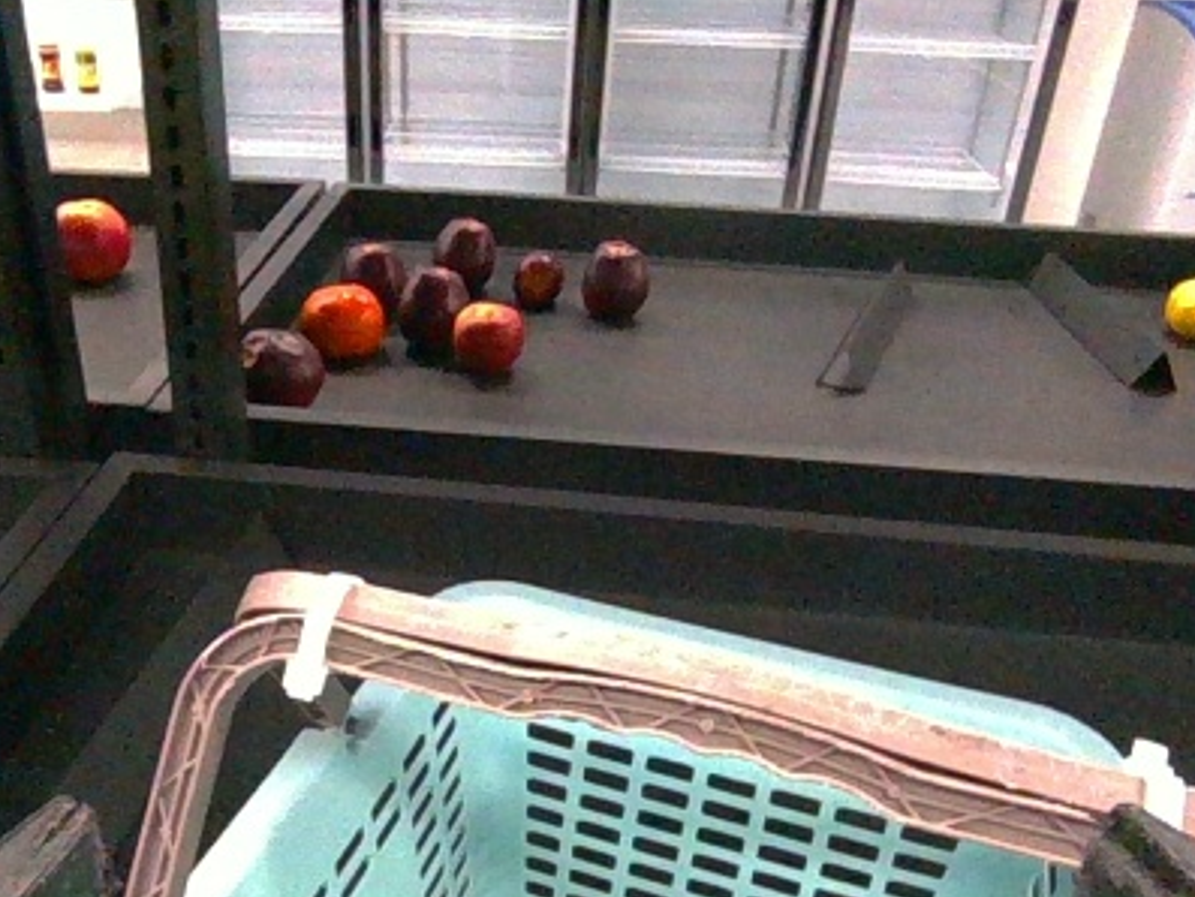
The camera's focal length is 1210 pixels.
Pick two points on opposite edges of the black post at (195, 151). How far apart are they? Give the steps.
Actual span ≈ 5.0 cm
Edges: (152, 155), (227, 149)
Apparent span = √((227 − 152)² + (155 − 149)²) = 75 px
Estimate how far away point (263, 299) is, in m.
1.26
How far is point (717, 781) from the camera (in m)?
0.53
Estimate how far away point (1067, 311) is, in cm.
146.6
